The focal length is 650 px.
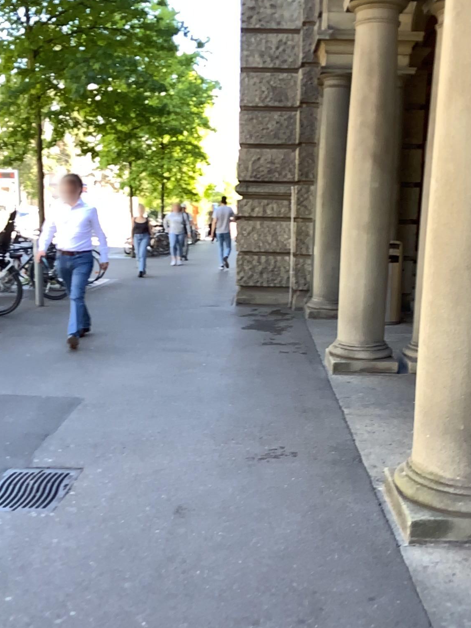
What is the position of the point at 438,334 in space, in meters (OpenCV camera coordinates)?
(0.87, 0.09, 2.76)

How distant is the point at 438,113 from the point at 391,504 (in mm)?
1720

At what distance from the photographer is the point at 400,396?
4.86 meters

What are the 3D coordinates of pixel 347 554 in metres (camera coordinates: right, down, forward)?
(0.46, 1.00, 2.66)

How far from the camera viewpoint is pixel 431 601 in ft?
7.61

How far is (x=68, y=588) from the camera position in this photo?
248 centimetres

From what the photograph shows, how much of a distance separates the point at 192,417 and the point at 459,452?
2162mm

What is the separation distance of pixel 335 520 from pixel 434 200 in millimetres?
1492

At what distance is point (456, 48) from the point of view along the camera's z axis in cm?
259

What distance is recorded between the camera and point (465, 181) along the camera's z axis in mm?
2656

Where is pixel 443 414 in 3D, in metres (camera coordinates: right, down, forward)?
(0.91, 0.44, 2.79)

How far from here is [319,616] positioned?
225 cm

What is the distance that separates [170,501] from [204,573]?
70 cm

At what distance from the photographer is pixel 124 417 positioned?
15.0ft

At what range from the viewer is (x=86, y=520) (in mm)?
3047

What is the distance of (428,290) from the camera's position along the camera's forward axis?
9.00 ft
